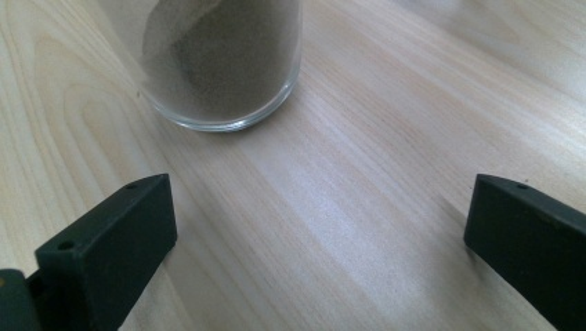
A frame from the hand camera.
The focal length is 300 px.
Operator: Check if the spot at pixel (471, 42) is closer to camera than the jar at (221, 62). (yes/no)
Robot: no
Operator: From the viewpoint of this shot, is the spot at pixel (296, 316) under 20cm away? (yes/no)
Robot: yes
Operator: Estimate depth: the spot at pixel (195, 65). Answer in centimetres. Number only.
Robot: 10.8
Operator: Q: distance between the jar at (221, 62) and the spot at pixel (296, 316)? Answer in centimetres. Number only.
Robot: 9.9
